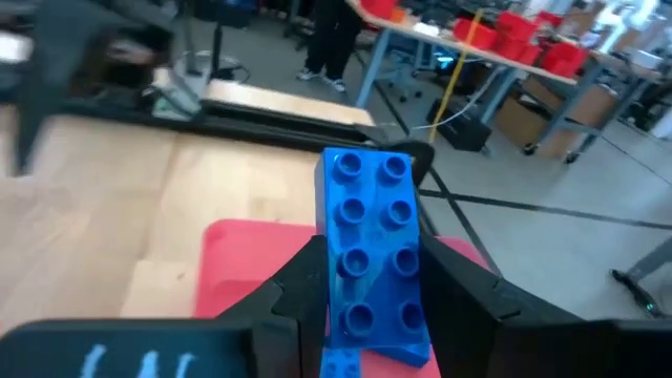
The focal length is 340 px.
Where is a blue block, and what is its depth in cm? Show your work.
Location: (364, 192)
Opposite edges: (361, 150), (377, 345)
Size in the image = sqrt((377 - 361)^2 + (345 - 150)^2) = 196 px
True size ≈ 5.9 cm
Distance = focal length * true size / size in the image = 340 * 5.9 / 196 = 10.2 cm
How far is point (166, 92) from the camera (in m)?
0.442
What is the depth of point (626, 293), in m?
1.931
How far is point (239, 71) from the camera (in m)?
2.736
